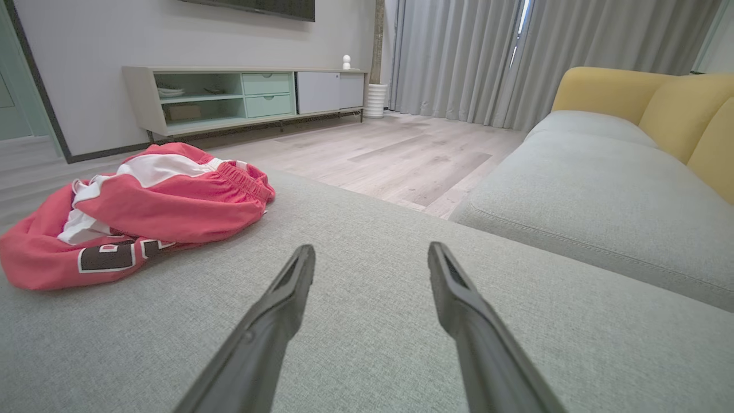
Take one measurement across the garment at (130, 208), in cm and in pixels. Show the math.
Actual size ≈ 8.5 cm
Opposite edges: (116, 172), (149, 257)
Size in pixels = √((149 − 116)² + (257 − 172)²) = 91 px
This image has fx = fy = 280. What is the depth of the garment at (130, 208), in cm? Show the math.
Depth = focal length × actual size ÷ size in pixels = 280 × 8.5 ÷ 91 = 26.2 cm
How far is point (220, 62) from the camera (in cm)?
204.2
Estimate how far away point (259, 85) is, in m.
1.99
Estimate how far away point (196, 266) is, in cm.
27.9
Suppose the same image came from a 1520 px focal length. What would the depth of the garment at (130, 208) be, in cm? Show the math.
Depth = focal length × actual size ÷ size in pixels = 1520 × 8.5 ÷ 91 = 142.0 cm
